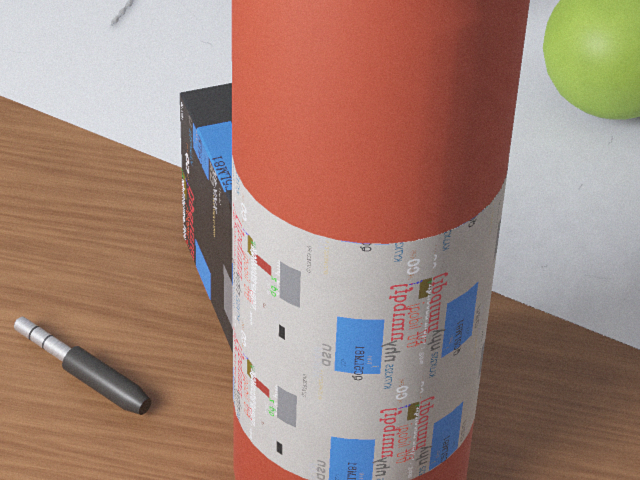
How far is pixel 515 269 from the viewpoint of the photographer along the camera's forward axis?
0.757 metres

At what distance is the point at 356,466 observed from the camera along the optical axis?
0.611 meters

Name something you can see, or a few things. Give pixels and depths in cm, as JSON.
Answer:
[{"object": "plug", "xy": [89, 369], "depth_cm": 69.5}]

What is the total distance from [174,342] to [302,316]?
162 mm

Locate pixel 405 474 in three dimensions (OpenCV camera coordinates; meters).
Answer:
(0.029, 0.081, 0.619)

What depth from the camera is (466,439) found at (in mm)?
639

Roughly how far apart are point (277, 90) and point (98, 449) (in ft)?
0.712

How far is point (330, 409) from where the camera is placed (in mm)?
593

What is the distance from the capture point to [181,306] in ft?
2.415

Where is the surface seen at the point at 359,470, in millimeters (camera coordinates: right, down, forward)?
(13, 78, 612)

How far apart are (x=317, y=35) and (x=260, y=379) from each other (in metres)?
0.153

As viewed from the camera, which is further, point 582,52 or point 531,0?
point 531,0

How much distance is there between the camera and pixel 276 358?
58.9 cm

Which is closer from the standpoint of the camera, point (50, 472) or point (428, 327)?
point (428, 327)

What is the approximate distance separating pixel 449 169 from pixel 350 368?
0.278 feet

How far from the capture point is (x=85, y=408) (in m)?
0.694

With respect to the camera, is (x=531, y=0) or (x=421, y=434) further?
(x=531, y=0)

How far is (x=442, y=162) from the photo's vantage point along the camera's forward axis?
1.717 feet
